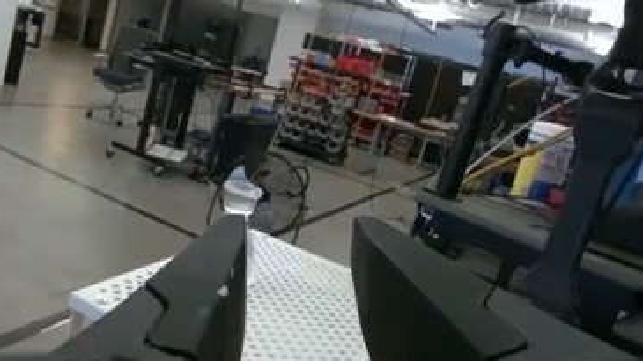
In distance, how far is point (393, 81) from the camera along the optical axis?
191.30 inches

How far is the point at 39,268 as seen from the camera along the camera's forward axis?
2.223m

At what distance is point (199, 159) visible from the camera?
151.36 inches

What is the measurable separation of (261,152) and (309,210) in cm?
48.4

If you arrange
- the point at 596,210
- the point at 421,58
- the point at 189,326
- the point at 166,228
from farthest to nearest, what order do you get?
the point at 421,58, the point at 166,228, the point at 596,210, the point at 189,326

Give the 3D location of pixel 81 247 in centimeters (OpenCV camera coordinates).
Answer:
(-107.0, 30.0, 245.4)

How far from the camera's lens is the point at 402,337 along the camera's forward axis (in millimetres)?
86

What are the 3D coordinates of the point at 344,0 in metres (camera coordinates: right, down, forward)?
(0.196, -1.625, 5.109)

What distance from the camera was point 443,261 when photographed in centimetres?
8.8

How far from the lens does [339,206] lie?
11.947ft

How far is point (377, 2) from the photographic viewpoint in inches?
199.80

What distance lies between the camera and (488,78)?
1204 millimetres

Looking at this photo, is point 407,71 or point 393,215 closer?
point 393,215

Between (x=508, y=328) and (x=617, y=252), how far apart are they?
1.177 metres

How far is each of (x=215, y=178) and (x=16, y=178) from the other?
1.182 m

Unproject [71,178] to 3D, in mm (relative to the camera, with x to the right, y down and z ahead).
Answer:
(-1436, -7, 3125)

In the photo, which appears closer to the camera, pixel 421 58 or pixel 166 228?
pixel 166 228

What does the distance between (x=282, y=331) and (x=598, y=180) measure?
0.459 metres

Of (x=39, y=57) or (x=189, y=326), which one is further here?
(x=39, y=57)

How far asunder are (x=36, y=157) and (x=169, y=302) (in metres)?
3.640

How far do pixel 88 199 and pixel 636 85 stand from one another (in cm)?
279.3

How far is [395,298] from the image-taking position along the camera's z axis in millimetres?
87

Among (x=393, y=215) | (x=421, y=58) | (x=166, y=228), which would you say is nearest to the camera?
(x=166, y=228)
